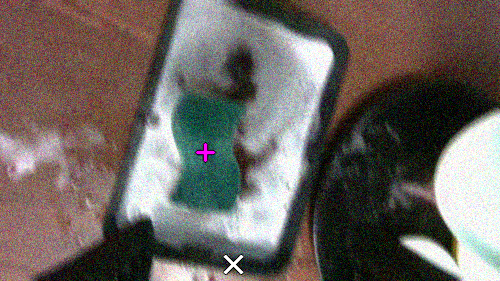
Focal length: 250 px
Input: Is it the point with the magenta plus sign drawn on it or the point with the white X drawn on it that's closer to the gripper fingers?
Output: The point with the magenta plus sign drawn on it is nearest.
